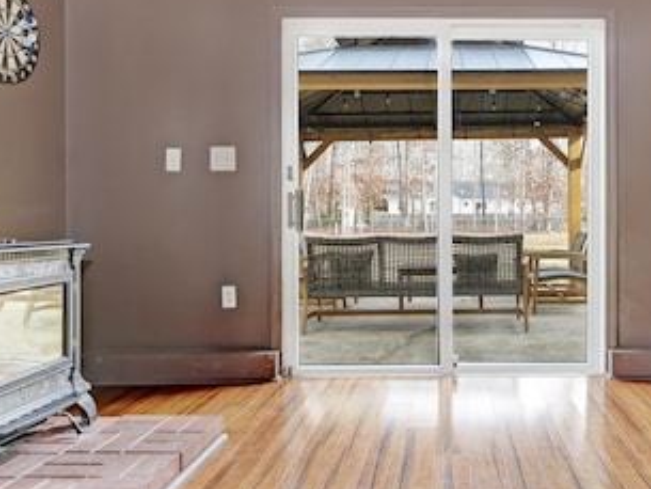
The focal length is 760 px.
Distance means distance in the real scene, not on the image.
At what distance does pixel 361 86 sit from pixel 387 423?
78.9 inches

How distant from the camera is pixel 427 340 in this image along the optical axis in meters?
4.56

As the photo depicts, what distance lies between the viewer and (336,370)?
4456mm

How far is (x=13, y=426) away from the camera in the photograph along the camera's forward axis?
2.71m

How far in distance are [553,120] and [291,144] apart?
1.55 metres

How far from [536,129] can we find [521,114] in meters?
0.13

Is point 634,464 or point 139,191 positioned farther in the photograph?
point 139,191

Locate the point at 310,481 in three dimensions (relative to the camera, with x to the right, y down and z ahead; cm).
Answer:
(-4, 83, 274)

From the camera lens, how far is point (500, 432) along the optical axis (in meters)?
3.20

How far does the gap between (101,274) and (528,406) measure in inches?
97.8

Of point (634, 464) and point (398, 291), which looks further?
point (398, 291)

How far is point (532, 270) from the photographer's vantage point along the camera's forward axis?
452 cm

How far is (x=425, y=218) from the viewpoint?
4.42 metres

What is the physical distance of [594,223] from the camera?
427 cm

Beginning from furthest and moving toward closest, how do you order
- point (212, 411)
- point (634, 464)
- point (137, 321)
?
1. point (137, 321)
2. point (212, 411)
3. point (634, 464)

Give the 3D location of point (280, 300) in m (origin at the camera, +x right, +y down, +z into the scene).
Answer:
(-0.24, 0.31, 4.42)

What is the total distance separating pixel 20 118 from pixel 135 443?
193cm

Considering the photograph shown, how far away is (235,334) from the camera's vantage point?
4463mm

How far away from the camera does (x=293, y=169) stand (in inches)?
175

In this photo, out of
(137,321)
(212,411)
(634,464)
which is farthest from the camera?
(137,321)

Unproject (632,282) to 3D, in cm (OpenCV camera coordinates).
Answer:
(176, 22, 414)

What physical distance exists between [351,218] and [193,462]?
194cm
